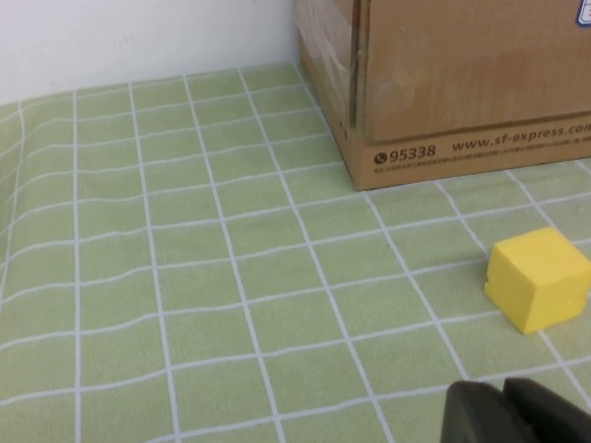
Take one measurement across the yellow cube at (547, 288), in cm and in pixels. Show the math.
Physical size: about 5.4 cm
Edge pixels: (501, 242), (575, 316)
Size in pixels = sqrt((575 - 501)^2 + (316 - 242)^2) = 105 px
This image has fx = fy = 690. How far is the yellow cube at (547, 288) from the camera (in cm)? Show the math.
Distance = focal length * physical size / size in pixels = 690 * 5.4 / 105 = 35.5 cm
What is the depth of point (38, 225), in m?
0.464
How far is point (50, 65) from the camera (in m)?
0.601
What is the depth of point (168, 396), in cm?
34.9
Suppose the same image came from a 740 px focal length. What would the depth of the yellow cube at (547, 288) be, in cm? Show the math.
Distance = focal length * physical size / size in pixels = 740 * 5.4 / 105 = 38.1 cm
